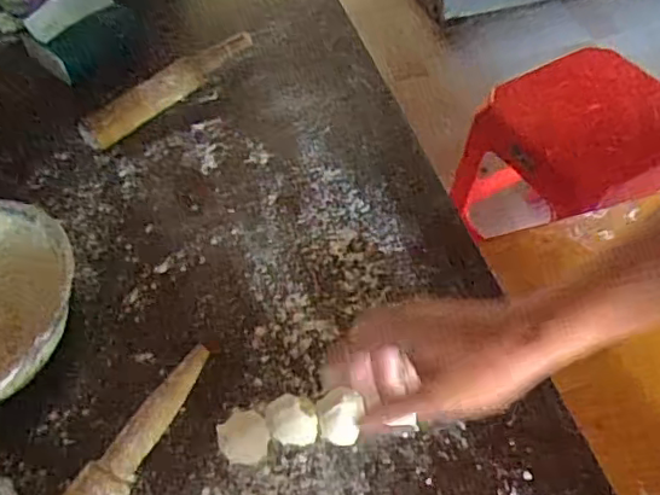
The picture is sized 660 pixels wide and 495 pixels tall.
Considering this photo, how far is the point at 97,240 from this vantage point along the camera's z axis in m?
0.699

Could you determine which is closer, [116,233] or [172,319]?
[172,319]

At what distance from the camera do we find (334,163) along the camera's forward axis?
0.750 meters

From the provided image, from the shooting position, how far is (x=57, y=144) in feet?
2.647

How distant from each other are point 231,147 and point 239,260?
17.0 centimetres

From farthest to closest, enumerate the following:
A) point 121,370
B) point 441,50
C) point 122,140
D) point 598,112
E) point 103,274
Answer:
point 441,50, point 598,112, point 122,140, point 103,274, point 121,370

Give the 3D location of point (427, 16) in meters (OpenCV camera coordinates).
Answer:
(0.275, -0.654, 1.917)

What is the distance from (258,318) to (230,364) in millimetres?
53

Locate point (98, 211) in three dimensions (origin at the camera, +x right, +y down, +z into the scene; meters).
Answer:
(-0.248, -0.038, 0.727)

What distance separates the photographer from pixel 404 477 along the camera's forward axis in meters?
0.530

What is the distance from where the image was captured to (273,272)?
2.168 feet

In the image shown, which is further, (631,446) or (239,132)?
(239,132)

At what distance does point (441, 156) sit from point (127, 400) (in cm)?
168.8

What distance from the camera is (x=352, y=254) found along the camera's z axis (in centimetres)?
67.2

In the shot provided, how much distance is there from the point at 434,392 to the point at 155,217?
1.357 feet

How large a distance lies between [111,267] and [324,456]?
11.42 inches

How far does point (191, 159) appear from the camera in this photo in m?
0.780

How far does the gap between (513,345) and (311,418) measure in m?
0.212

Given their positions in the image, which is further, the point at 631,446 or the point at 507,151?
the point at 507,151

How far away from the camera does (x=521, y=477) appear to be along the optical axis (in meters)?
0.523

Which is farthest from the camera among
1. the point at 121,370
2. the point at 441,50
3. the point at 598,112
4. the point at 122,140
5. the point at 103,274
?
the point at 441,50

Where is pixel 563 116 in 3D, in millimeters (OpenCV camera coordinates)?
(376, -211, 1090)

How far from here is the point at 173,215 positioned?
0.716m
